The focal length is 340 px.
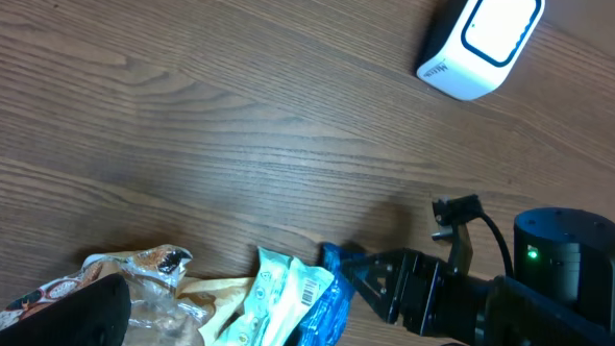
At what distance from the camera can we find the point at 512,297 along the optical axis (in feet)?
0.253

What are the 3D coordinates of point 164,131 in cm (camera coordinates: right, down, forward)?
(-14.3, -4.1, 33.6)

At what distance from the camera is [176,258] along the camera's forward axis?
0.887 feet

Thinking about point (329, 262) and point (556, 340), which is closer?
point (556, 340)

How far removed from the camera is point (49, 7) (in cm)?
30.8

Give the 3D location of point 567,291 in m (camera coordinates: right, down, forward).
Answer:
(0.173, 0.079, 0.225)

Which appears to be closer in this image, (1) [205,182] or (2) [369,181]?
(1) [205,182]

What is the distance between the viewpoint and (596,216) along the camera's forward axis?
9.36 inches

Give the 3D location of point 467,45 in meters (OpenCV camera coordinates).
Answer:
(0.175, -0.140, 0.372)

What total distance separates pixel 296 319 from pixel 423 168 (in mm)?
238

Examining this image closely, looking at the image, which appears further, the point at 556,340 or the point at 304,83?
the point at 304,83

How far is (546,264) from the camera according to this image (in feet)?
0.752

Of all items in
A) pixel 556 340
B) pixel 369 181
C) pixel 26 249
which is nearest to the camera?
pixel 556 340

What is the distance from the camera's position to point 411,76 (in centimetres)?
42.5

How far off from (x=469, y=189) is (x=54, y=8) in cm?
50.1

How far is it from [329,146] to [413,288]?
6.89 inches

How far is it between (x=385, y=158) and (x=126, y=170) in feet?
0.929

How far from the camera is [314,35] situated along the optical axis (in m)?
0.388

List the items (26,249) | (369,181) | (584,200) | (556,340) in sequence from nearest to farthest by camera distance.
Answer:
(556,340) < (26,249) < (369,181) < (584,200)

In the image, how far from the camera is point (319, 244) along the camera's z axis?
383 millimetres

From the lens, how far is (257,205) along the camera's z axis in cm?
36.3

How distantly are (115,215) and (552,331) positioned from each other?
0.346 m

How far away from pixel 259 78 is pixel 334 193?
0.499 feet
